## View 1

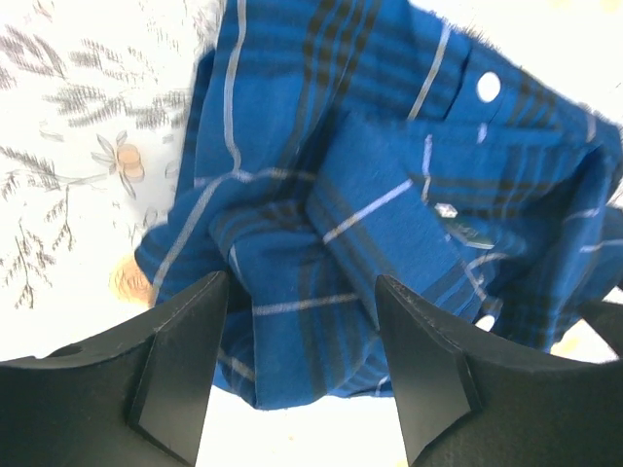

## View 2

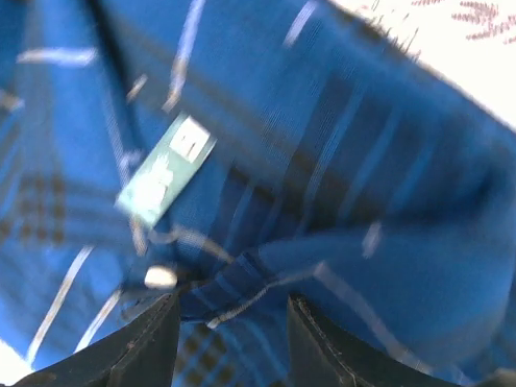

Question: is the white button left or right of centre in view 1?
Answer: right

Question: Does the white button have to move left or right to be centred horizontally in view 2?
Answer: right

